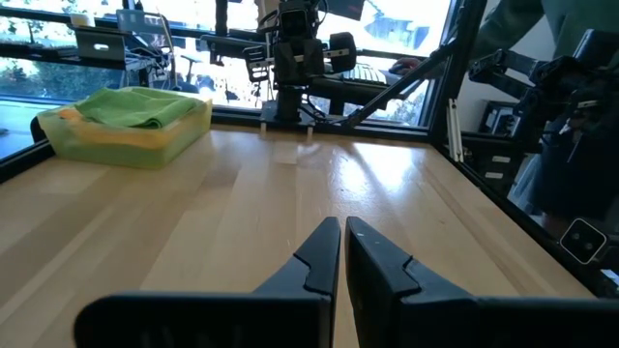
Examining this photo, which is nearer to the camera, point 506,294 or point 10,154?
point 506,294

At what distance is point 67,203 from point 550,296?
0.57 m

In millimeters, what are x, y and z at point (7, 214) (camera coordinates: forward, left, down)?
(352, 346, 42)

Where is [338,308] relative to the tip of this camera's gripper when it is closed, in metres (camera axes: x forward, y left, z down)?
(0.176, -0.014, 0.102)

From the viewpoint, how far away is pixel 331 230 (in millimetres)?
90

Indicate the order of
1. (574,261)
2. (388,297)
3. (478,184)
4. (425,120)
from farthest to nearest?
(425,120) > (478,184) > (574,261) > (388,297)

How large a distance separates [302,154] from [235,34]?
0.86m

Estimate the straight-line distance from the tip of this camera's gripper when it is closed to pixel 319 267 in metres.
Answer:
0.04

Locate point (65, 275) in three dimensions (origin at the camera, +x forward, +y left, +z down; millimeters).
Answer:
(285, 228, 91)

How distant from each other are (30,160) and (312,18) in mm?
495

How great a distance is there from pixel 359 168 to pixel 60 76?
3.10 m

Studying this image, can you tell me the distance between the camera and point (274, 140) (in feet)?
2.17

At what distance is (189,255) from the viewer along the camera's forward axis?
0.33m

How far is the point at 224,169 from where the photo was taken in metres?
0.51

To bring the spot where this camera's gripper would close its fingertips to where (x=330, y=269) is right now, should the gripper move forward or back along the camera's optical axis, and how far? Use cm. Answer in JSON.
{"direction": "back", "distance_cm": 4.2}

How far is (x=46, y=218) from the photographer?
353mm

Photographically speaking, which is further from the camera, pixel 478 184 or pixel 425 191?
pixel 478 184

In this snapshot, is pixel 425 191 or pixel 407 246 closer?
pixel 407 246

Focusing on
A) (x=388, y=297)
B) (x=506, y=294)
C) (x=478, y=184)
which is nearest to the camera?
(x=388, y=297)

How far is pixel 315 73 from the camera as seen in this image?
0.52 meters

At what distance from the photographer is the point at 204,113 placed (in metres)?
0.62

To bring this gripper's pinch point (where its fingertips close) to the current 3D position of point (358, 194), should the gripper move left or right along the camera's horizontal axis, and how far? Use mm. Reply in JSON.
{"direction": "right", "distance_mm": 61}

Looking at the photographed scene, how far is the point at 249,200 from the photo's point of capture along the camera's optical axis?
43.8 centimetres

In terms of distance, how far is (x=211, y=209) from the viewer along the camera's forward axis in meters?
0.41

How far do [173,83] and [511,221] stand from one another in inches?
103.83

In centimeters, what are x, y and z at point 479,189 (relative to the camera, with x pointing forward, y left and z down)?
(55.4, -29.6, 2.3)

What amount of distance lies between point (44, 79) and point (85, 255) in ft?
10.59
